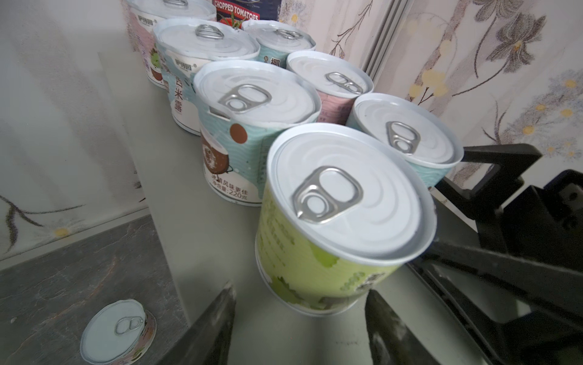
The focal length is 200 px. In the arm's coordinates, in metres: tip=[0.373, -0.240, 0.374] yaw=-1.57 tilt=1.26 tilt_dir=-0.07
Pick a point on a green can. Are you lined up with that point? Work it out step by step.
Green can: pixel (349, 219)
Where the gripper would land if it went straight down: (296, 297)
Offset right in the picture: about 0.010 m
Offset up in the picture: about 0.013 m
Picture right, in the arm's axes = (cos(yaw), sin(yaw)) = (cos(-1.57), sin(-1.57)) = (0.001, -1.000)
Picture up, in the arm's axes = (-sin(yaw), cos(yaw)) = (1.000, 0.001)
Move = offset right * picture right + offset up * picture up = 0.010 * (0.001, -1.000) + 0.013 * (1.000, 0.001) = (0.013, -0.010) m
Target = tip + move = (0.373, -0.240) + (0.013, -0.010) = (0.386, -0.250) m
Distance to move = sqrt(0.013^2 + (-0.010)^2) = 0.016 m
Lined up (within 0.02 m)? 0.016 < 0.02, so yes
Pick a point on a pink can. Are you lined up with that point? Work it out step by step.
Pink can: pixel (339, 80)
Where the gripper would land if it went straight down: (296, 297)
Offset right in the picture: about 0.026 m
Offset up in the picture: about 0.140 m
Picture right, in the arm's axes = (cos(yaw), sin(yaw)) = (cos(-1.57), sin(-1.57)) = (0.001, -1.000)
Picture up, in the arm's axes = (-sin(yaw), cos(yaw)) = (1.000, 0.001)
Move = offset right * picture right + offset up * picture up = 0.026 * (0.001, -1.000) + 0.140 * (1.000, 0.001) = (0.140, -0.026) m
Target = tip + move = (0.373, -0.240) + (0.140, -0.026) = (0.513, -0.266) m
Distance to move = sqrt(0.140^2 + (-0.026)^2) = 0.142 m
Lined up (within 0.02 m)? 0.142 >= 0.02, so no
